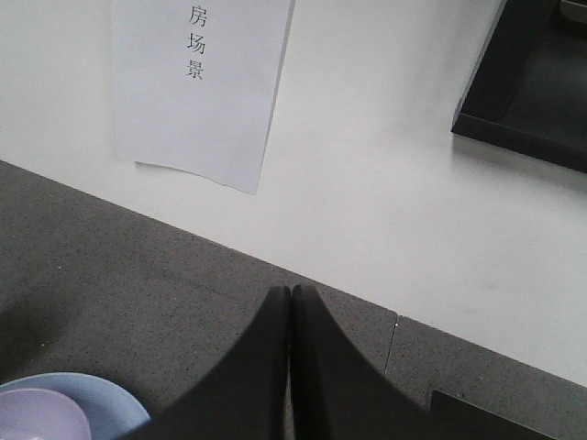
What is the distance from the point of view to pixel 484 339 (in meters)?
0.62

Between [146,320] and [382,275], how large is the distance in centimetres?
31.6

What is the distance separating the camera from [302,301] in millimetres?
106

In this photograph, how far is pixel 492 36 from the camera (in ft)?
1.28

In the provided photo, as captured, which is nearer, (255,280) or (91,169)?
(255,280)

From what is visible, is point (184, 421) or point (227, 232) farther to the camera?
point (227, 232)

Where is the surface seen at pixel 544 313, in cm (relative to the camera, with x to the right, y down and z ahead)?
(30.7, 13.5, 57.5)

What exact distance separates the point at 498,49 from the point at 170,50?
364 millimetres

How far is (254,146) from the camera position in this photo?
23.20 inches

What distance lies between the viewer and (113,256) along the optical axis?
650 millimetres

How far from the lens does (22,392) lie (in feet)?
1.37

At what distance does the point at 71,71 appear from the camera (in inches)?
24.97

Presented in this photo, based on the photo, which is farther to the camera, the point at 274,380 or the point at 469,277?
the point at 469,277

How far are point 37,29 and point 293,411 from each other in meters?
0.68

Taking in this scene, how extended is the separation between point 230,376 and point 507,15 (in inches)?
15.77

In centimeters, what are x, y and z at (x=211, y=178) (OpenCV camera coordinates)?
(-12.1, -3.7, 64.3)

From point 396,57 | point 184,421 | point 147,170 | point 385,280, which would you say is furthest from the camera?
point 147,170

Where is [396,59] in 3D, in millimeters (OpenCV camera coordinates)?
(105, -153, 482)

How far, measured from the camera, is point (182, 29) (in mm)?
534

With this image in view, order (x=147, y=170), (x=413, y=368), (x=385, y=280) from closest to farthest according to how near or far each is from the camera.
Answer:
(x=413, y=368) < (x=385, y=280) < (x=147, y=170)

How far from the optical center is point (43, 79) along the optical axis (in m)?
0.66

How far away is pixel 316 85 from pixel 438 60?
5.28 inches

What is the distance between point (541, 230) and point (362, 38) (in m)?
0.29
